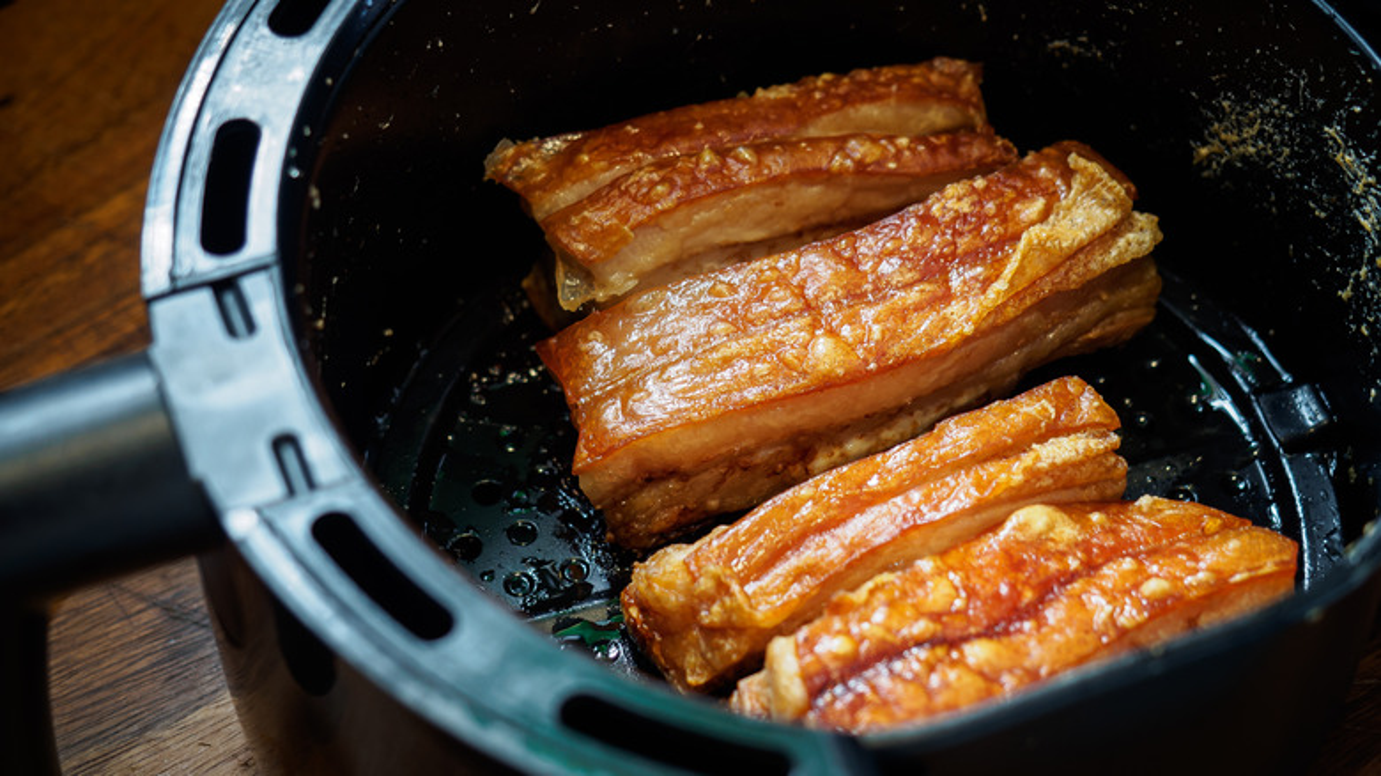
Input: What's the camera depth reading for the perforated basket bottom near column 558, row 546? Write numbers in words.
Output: thirty-seven centimetres
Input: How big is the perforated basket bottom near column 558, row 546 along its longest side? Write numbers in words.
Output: nineteen centimetres
